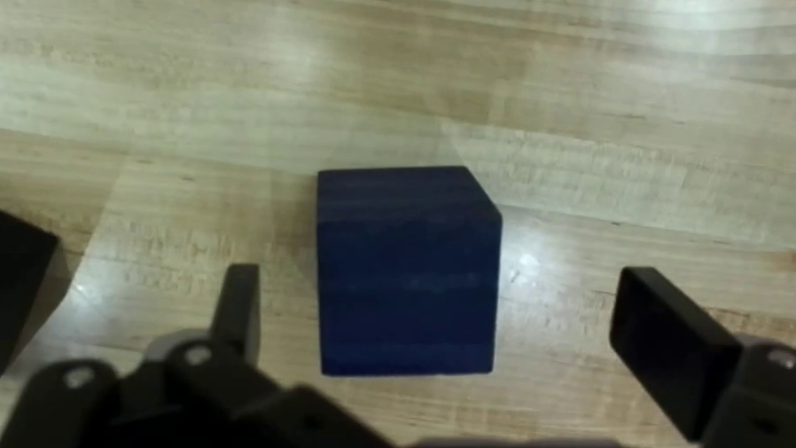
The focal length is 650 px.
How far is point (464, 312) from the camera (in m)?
0.182
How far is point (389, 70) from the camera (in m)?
0.211
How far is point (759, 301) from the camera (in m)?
0.235
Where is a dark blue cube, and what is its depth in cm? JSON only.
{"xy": [408, 279], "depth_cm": 18.0}
